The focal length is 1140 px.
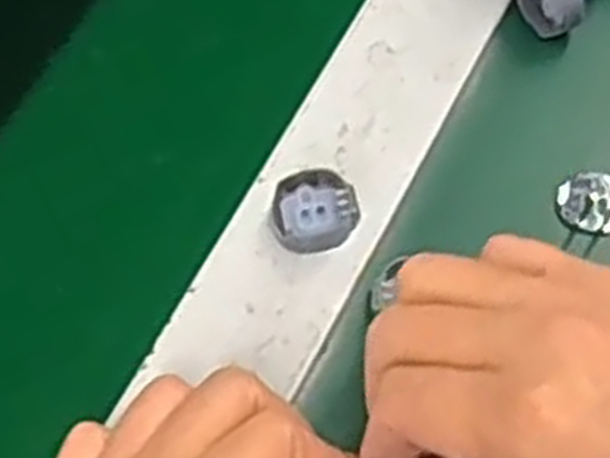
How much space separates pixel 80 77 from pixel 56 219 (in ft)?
0.181

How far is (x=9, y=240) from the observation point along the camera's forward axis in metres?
0.419

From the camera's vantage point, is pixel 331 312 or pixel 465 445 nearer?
pixel 465 445

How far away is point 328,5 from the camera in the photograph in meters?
0.452

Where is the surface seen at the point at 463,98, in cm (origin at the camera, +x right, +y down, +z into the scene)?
(5.7, -4.7, 41.0)

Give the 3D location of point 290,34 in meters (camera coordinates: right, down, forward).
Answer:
(-0.006, -0.076, 0.447)

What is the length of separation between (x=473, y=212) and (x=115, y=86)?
0.477 feet

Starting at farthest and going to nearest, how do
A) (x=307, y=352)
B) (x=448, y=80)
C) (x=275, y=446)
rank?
1. (x=448, y=80)
2. (x=307, y=352)
3. (x=275, y=446)

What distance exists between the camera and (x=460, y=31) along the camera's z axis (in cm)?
42.0

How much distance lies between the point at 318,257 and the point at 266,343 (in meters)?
0.034

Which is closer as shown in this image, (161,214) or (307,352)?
(307,352)

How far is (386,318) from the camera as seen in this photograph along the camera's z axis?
1.038 feet

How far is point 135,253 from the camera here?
428 mm

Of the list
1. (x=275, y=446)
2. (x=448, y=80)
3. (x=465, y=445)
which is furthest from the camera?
(x=448, y=80)

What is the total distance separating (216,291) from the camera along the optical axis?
1.255 feet

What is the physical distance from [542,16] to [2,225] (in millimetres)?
210

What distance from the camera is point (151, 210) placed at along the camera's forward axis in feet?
1.417

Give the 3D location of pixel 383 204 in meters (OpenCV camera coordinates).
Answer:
(0.027, -0.008, 0.389)

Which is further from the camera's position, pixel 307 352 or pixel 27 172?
pixel 27 172

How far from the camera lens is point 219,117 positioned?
1.446 ft

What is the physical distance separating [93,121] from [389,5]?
0.390 feet

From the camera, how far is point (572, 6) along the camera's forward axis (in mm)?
407

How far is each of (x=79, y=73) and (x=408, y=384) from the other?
0.204 m
